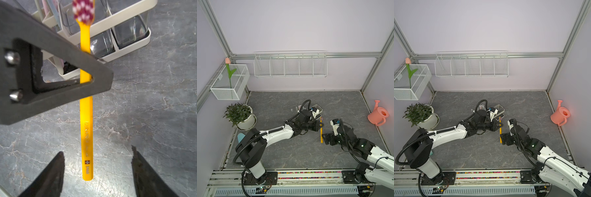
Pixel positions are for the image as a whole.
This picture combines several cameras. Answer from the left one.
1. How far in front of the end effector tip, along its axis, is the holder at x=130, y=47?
20.1 cm.
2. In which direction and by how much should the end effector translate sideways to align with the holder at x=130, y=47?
7.2 cm right.
